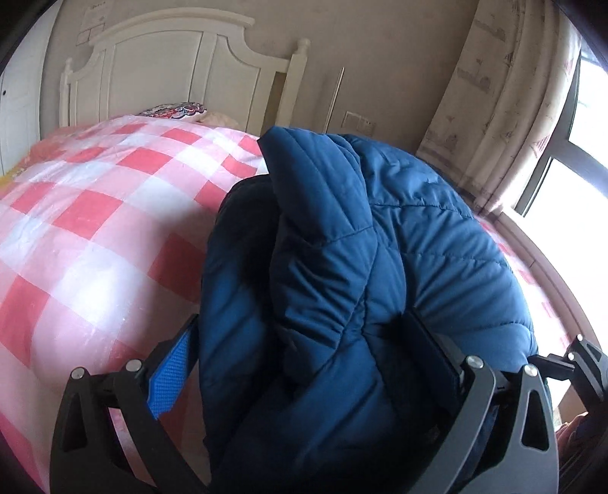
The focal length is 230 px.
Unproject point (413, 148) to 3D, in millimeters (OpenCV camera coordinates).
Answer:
(628, -573, 1138)

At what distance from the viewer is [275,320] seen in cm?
10.1

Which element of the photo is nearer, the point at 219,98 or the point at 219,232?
the point at 219,232

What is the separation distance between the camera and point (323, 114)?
101.2cm

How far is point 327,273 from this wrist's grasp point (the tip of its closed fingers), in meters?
0.041

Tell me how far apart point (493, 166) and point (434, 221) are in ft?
2.491

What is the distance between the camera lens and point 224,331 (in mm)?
97

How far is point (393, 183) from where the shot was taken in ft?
0.496

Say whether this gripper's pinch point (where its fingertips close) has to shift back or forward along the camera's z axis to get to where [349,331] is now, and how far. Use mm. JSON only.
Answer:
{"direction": "back", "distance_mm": 29}

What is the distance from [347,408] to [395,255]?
83mm

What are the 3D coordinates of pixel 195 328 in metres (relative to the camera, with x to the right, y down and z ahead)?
(-0.053, 0.039, 0.102)

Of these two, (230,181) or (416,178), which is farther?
(230,181)

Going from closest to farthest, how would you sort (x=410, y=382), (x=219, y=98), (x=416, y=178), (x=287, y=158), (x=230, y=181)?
(x=410, y=382) → (x=287, y=158) → (x=416, y=178) → (x=230, y=181) → (x=219, y=98)

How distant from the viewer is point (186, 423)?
9.7cm

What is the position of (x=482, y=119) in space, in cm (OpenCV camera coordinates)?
(76.5, -55.6, 65.7)

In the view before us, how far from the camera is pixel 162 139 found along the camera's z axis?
270mm

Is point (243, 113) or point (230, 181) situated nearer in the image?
point (230, 181)

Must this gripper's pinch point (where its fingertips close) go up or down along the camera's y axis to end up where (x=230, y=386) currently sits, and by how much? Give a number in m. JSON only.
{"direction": "down", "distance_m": 0.025}

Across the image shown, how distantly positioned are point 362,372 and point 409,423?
3.4cm

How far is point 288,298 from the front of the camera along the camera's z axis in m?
0.098

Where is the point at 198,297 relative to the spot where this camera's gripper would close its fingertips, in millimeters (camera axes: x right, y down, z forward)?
(-80, 3, 37)

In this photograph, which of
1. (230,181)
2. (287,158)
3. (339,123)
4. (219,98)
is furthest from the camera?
(339,123)

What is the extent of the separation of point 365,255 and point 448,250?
6.7 cm

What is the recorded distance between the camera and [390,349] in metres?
0.100

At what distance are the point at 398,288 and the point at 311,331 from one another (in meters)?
0.054

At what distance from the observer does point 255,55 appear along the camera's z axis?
772mm
